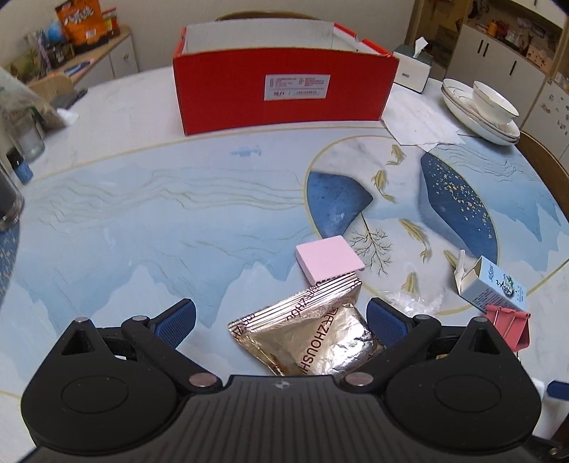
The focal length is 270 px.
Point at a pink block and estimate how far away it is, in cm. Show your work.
Position in the image: (329, 258)
Opposite edges: (300, 266), (354, 250)
Size in the image = sqrt((354 - 300)**2 + (266 - 250)**2) = 56 px
Actual size ~ 4.7 cm
Distance from the camera = focal length * actual size / size in the image = 270 * 4.7 / 56 = 22.7 cm
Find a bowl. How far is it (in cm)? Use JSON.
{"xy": [491, 110], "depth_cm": 34.1}
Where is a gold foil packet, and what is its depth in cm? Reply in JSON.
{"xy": [313, 335], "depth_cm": 15.2}
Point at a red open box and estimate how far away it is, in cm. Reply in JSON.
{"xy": [285, 89], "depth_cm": 28.5}
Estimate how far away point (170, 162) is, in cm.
27.9
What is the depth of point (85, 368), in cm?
5.2
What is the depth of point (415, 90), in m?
0.46
